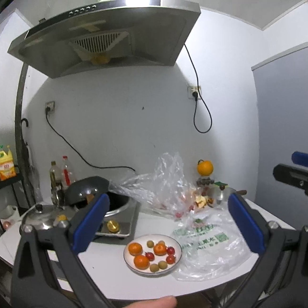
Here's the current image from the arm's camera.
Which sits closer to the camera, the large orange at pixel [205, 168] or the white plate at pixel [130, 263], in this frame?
the white plate
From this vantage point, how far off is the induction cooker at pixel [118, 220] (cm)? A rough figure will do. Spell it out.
forty-eight centimetres
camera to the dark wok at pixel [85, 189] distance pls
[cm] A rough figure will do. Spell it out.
sixty centimetres
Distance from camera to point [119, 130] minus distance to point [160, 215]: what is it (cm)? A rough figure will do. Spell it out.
twenty-two centimetres
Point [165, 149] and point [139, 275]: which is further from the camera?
point [165, 149]
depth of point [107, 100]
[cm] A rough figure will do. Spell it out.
eighty-three centimetres
